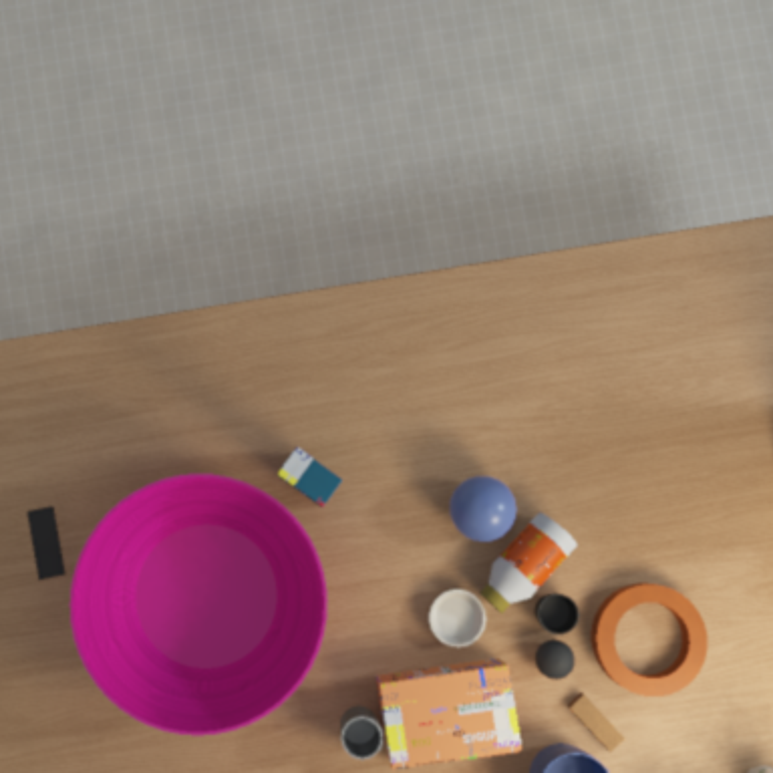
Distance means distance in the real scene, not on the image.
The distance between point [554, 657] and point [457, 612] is 10.5 cm.
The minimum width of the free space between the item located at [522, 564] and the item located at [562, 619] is 1.1 cm.
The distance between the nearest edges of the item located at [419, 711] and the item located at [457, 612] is 1.9 cm.
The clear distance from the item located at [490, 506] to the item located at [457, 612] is 5.3 cm.
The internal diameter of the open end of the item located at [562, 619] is 3.9 cm.
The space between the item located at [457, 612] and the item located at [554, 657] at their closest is 5.8 cm.
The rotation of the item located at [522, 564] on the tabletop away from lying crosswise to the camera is 47°.
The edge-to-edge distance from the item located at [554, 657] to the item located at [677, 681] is 2.5 cm.
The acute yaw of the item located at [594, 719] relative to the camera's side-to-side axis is 47°.
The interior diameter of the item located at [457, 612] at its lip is 5.2 cm.
